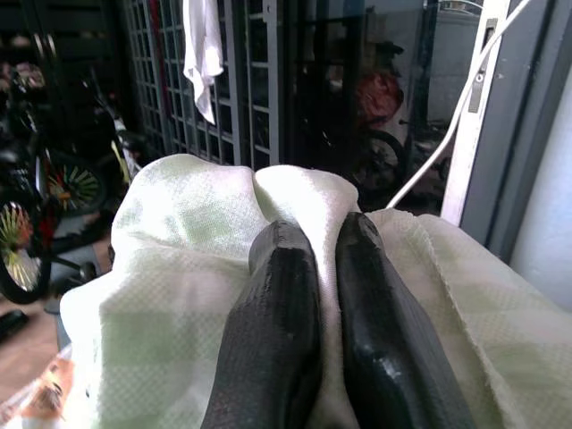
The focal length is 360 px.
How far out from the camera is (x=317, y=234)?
0.249 ft

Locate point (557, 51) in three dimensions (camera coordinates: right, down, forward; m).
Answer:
(0.351, -0.204, 0.470)

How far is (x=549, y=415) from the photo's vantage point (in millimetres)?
68

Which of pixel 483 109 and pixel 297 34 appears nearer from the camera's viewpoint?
pixel 483 109

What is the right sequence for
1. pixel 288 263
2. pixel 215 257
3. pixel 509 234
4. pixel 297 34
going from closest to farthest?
pixel 288 263 < pixel 215 257 < pixel 509 234 < pixel 297 34

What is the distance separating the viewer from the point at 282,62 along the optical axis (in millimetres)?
987

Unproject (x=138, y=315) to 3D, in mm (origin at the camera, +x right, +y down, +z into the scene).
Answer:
(-31, 22, 76)

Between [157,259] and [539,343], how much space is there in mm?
89

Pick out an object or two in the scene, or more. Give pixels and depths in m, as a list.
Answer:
- pale green garment (180,232): 0.103 m

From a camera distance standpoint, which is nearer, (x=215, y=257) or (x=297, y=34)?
(x=215, y=257)

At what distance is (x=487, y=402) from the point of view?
67mm

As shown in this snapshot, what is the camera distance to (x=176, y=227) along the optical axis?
104 mm

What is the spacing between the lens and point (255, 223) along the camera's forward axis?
0.100 m

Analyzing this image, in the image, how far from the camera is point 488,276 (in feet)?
0.325

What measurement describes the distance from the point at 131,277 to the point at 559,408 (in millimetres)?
91

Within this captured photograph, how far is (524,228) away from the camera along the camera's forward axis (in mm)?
567

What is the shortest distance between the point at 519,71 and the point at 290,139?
637 mm
